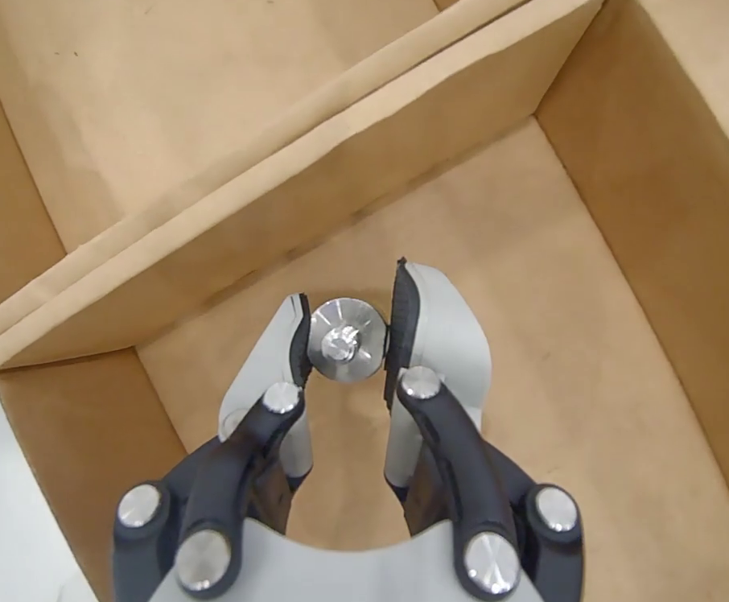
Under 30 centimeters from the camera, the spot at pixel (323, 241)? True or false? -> true
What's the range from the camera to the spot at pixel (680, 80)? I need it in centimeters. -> Around 8.3 centimeters.
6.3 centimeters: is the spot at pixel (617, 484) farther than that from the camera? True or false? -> true
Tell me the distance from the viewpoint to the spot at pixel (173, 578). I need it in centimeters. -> I'd say 5.6 centimeters.
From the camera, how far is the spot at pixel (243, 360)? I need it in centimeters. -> Somewhere near 17.1 centimeters.
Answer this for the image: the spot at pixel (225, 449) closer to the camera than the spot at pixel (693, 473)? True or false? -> true
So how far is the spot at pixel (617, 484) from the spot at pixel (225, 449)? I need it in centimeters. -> About 15.6 centimeters apart.
